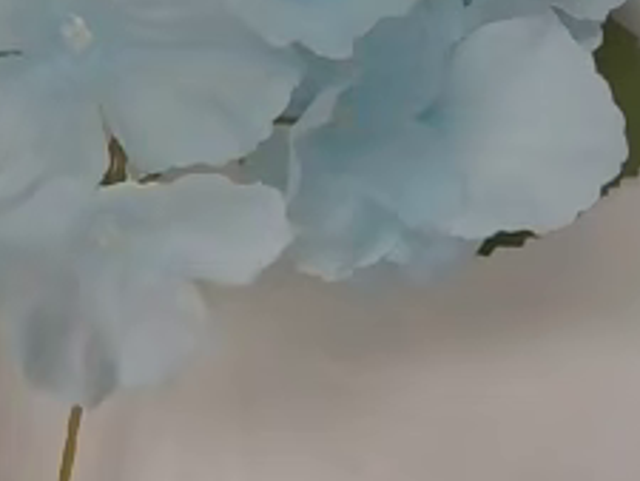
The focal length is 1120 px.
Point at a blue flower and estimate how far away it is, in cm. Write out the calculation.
Location: (86, 297)
Edges: (1, 316), (284, 229)
Size in pixels = sqrt((284 - 1)^2 + (316 - 229)^2) = 296 px
Actual size: about 5.3 cm
Depth = focal length * actual size / size in pixels = 1120 * 5.3 / 296 = 20.1 cm
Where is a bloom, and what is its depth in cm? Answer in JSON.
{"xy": [166, 64], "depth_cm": 18.0}
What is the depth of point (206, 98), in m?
0.18
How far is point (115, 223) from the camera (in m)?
0.19
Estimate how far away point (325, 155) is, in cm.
18.7
